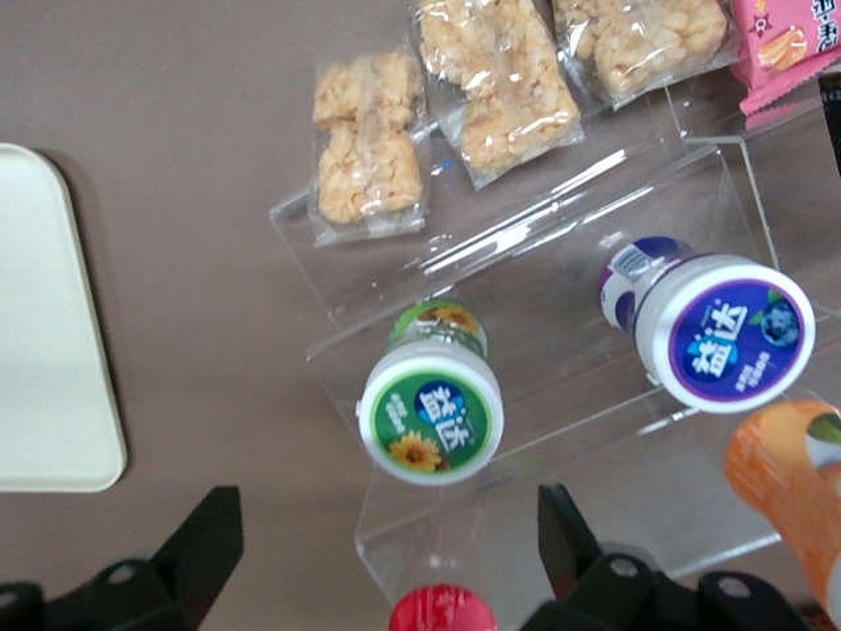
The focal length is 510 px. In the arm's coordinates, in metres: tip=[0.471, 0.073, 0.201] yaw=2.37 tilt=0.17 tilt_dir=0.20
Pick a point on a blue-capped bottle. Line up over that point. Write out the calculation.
Blue-capped bottle: pixel (724, 331)
Spot straight below the gripper: (410, 431)
Offset right in the image ≈ 0.109 m
Offset up in the image ≈ 0.040 m
Image right, in the arm's axes = (cos(yaw), sin(yaw)) = (cos(2.37), sin(2.37)) = (-0.717, 0.697)
Image up, in the arm's axes = (-sin(yaw), cos(yaw)) = (-0.697, -0.717)
Move = offset right × image right + offset up × image up = 0.109 × (-0.717, 0.697) + 0.040 × (-0.697, -0.717) = (-0.106, 0.047) m
New position = tip + move = (0.471, 0.073) + (-0.106, 0.047) = (0.365, 0.120) m
Length of the move = √((-0.106)² + 0.047²) = 0.116 m
Already lined up (within 0.02 m)? 0.116 ≥ 0.02, so no
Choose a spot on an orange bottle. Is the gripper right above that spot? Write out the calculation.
Orange bottle: pixel (789, 487)
Spot straight below the gripper: (410, 431)
Offset right in the image ≈ 0.131 m
Offset up in the image ≈ -0.011 m
Image right, in the arm's axes = (cos(yaw), sin(yaw)) = (cos(2.37), sin(2.37)) = (-0.717, 0.697)
Image up, in the arm's axes = (-sin(yaw), cos(yaw)) = (-0.697, -0.717)
Move = offset right × image right + offset up × image up = 0.131 × (-0.717, 0.697) + (-0.011) × (-0.697, -0.717) = (-0.086, 0.099) m
New position = tip + move = (0.471, 0.073) + (-0.086, 0.099) = (0.385, 0.172) m
Length of the move = √((-0.086)² + 0.099²) = 0.131 m
Lined up (within 0.02 m)? 0.131 ≥ 0.02, so no
